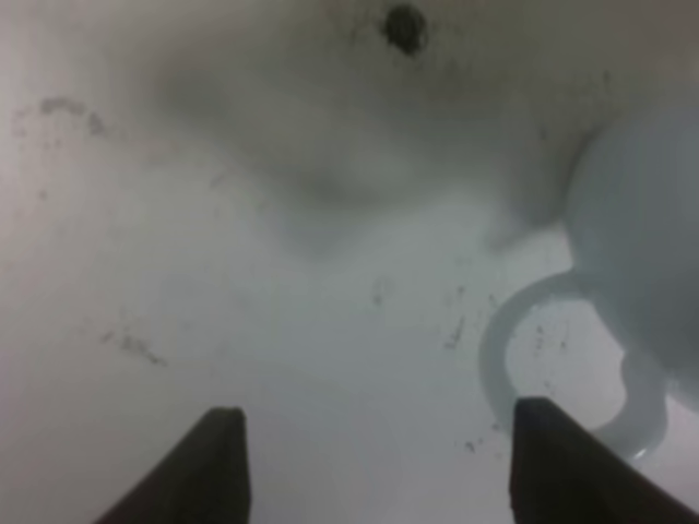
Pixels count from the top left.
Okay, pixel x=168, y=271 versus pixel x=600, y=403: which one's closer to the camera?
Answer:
Pixel x=168, y=271
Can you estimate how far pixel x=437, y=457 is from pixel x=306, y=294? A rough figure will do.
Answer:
8 cm
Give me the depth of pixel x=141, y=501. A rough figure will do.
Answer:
9 cm
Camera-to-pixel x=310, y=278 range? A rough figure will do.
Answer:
17 cm
